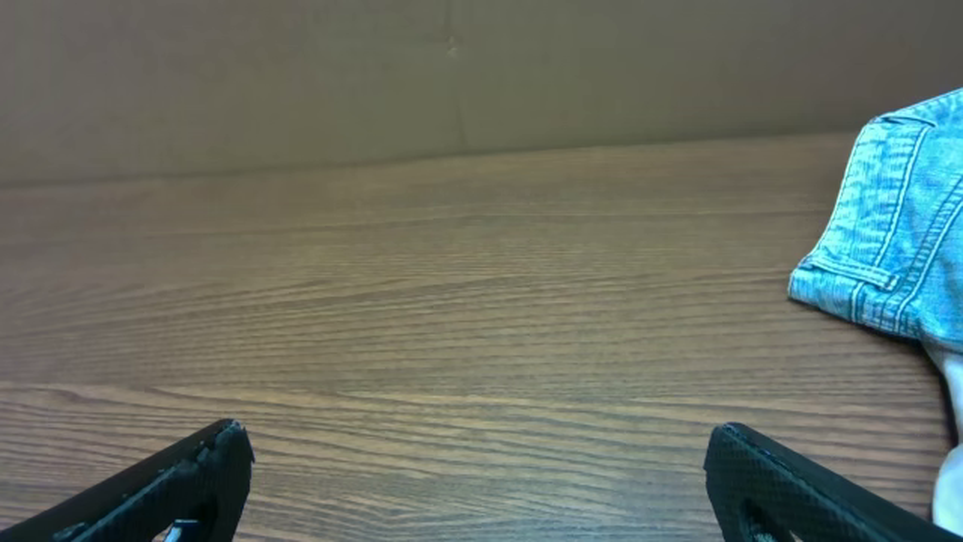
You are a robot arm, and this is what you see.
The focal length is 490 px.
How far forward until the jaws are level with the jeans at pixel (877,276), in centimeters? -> 19.0
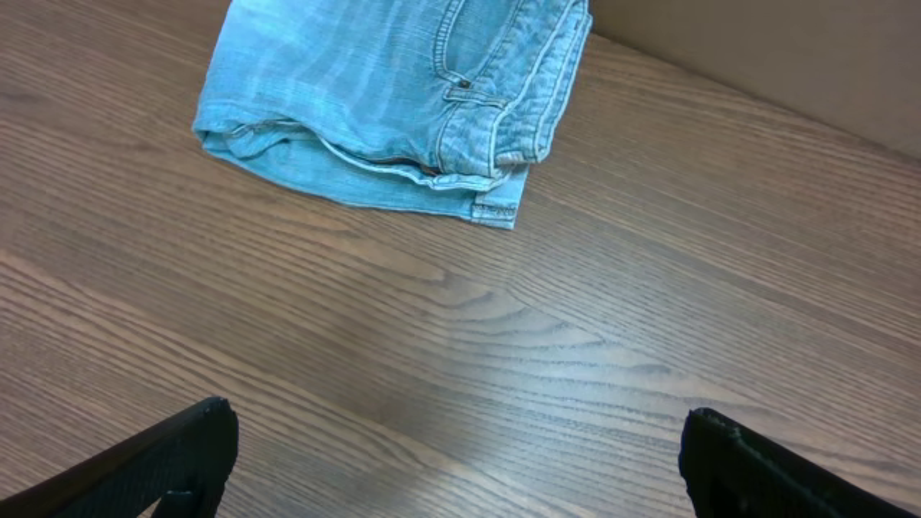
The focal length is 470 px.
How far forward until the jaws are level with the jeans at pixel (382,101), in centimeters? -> 28.3
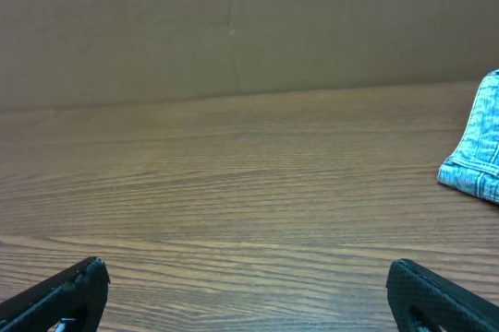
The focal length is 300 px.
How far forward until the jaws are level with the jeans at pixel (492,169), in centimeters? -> 19.0
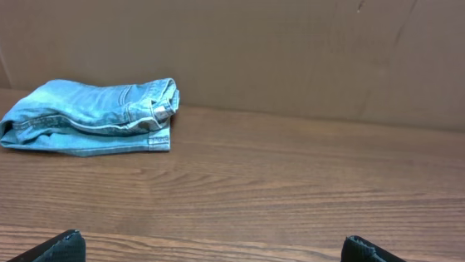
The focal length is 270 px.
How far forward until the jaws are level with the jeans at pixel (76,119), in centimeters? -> 31.7
